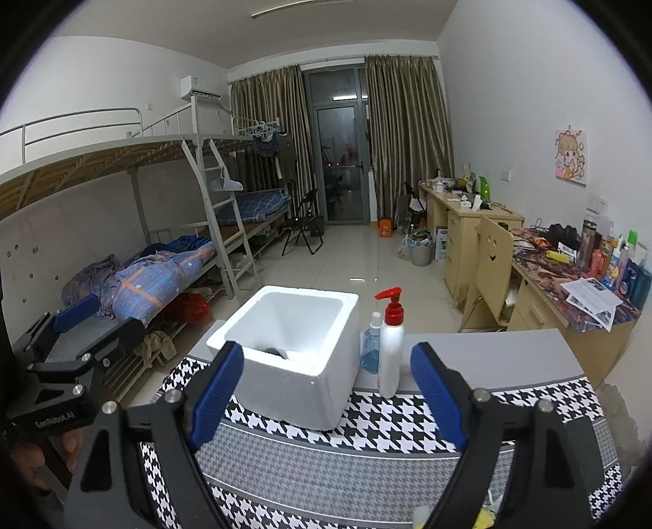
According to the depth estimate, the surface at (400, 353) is 1.1 feet from the camera.
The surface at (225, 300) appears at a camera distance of 7.2 feet.
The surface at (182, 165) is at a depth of 8.3 feet.
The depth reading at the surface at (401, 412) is 1.2 feet.
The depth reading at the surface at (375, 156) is 10.7 feet.
